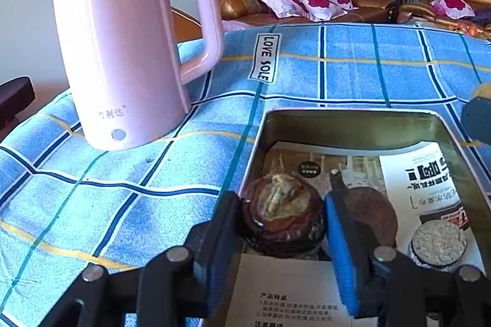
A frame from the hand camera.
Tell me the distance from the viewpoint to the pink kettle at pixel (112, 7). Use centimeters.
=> approx. 22.0 centimeters
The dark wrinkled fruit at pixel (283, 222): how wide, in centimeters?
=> approx. 3.3 centimeters
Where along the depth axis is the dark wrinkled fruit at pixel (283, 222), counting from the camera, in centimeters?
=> approx. 10.3 centimeters
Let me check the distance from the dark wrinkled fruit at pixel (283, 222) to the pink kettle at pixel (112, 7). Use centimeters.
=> approx. 24.5 centimeters
